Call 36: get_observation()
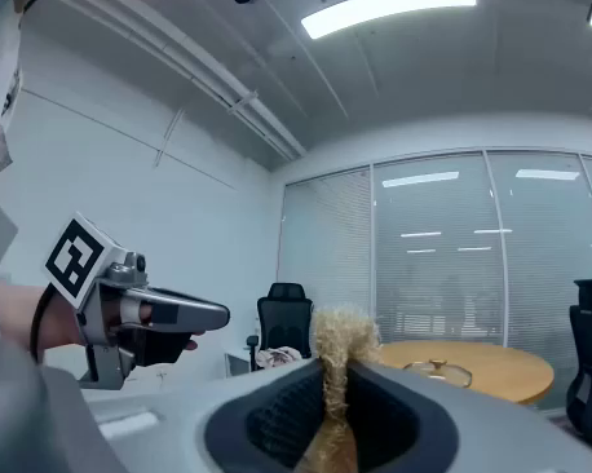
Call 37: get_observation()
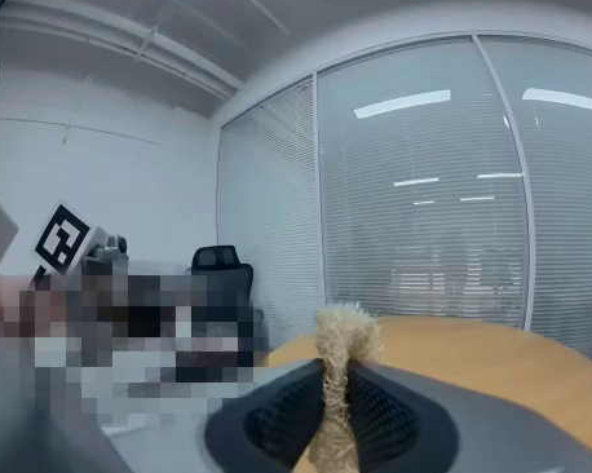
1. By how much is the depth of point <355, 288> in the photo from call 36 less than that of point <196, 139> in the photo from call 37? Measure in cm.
35cm
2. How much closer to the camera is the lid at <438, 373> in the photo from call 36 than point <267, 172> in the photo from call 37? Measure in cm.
98cm
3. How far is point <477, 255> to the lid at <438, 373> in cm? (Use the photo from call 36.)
Approximately 113cm
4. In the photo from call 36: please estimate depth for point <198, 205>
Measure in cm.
Approximately 196cm
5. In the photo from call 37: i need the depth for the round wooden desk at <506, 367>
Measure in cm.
Approximately 25cm
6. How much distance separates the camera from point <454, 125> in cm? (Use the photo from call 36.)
Approximately 152cm
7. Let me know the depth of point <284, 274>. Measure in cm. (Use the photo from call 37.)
Approximately 139cm
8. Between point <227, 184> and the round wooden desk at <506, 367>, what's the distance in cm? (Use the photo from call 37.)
Approximately 216cm
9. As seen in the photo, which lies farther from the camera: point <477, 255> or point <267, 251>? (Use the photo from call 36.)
Point <267, 251>
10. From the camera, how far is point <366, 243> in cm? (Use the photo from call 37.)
Approximately 103cm
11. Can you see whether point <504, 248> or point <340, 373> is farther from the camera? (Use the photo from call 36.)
Point <504, 248>
